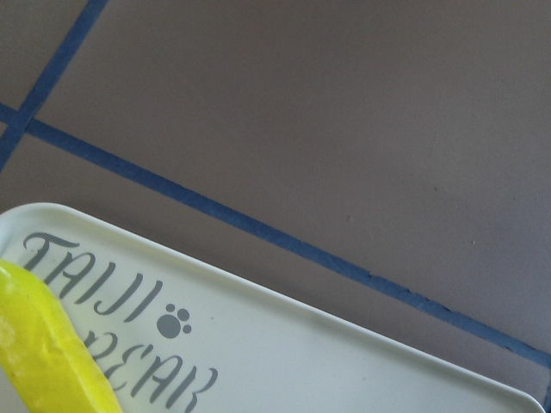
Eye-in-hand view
From the viewpoint of this photo, the surface at (292, 302) is 0.245 m away.
The 3D distance between the surface at (150, 212) and the surface at (110, 89) comes to 0.080 m.
The surface at (12, 173) lies at a distance from the surface at (242, 153) of about 0.133 m.
The surface at (61, 141) lies at a distance from the surface at (72, 388) of about 0.136 m.
From the viewpoint of this photo, the surface at (110, 89) is 0.245 m away.
